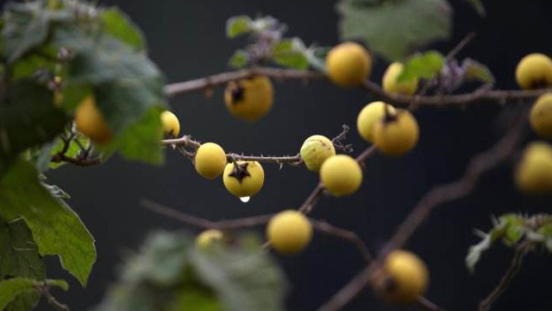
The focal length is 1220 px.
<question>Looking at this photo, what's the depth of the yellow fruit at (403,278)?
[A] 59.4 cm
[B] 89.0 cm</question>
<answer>[A]</answer>
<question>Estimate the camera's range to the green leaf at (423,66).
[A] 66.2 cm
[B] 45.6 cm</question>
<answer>[A]</answer>
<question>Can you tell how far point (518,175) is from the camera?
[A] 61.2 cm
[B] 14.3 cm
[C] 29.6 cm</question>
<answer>[A]</answer>
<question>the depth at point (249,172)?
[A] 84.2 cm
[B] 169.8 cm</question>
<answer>[A]</answer>
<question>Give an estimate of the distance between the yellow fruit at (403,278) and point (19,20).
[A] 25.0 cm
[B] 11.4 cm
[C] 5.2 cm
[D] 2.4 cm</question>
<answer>[A]</answer>
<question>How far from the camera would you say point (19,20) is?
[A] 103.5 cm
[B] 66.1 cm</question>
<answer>[B]</answer>
